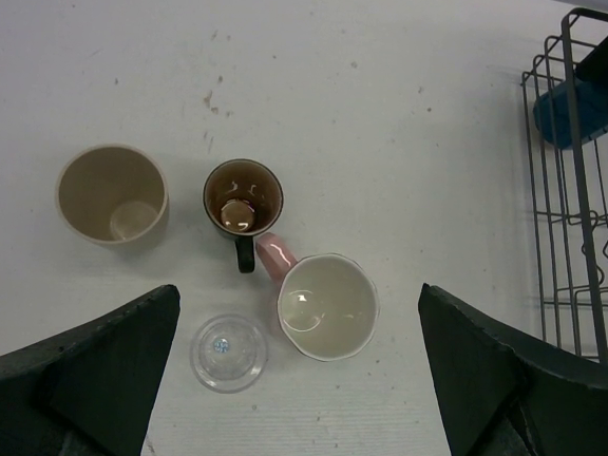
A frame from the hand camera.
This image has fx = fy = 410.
Operator: Determine whether the dish rack at (587, 247) is within 90 cm of the end-effector fingertips.
Robot: Yep
Operator: Fingertips to the cream-beige mug at (111, 189), what's the distance? No need to be exact. Reply in plain English.
Robot: The gap from the gripper tips to the cream-beige mug at (111, 189) is around 29 cm.
